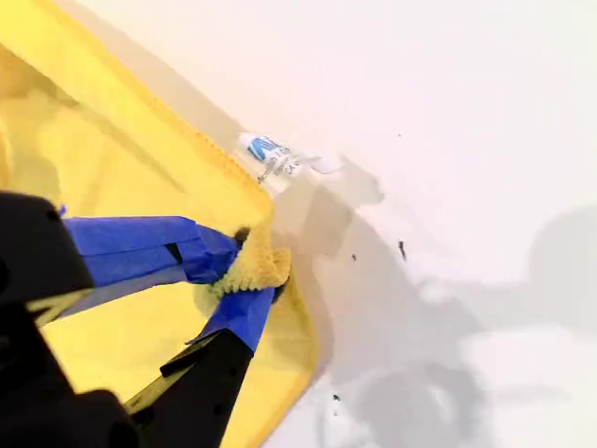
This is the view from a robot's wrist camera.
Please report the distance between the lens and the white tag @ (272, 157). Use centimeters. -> approximately 19.0 centimeters
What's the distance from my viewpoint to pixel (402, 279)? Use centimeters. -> approximately 17.9 centimeters
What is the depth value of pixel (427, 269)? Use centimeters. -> approximately 17.5 centimeters
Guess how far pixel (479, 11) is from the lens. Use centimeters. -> approximately 15.6 centimeters
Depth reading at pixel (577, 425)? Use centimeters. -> approximately 16.2 centimeters
